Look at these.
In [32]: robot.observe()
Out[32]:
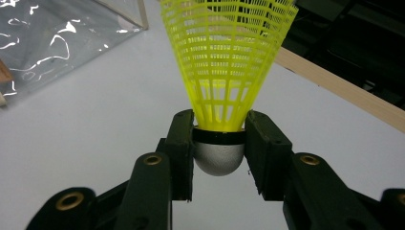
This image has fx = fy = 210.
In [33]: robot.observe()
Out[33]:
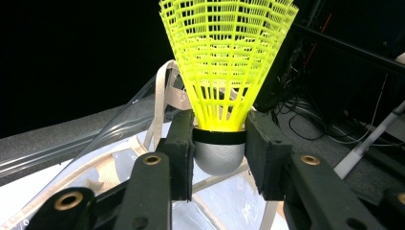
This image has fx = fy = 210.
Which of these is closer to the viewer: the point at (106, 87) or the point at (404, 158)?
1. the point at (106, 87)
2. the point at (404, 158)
1

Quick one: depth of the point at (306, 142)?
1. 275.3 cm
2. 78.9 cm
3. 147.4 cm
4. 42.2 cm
3

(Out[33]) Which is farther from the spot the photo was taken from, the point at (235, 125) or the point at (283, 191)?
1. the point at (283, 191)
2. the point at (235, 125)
2

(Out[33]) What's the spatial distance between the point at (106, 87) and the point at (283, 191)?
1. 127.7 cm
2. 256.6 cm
1

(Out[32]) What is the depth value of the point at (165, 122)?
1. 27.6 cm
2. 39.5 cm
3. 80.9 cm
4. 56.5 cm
1

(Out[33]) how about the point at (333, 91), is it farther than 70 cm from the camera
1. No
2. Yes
2

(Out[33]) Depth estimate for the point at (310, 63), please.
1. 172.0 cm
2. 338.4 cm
1

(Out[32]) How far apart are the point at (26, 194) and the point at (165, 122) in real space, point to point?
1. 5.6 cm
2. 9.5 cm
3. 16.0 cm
3

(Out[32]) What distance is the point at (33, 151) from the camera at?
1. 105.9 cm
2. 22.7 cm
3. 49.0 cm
2

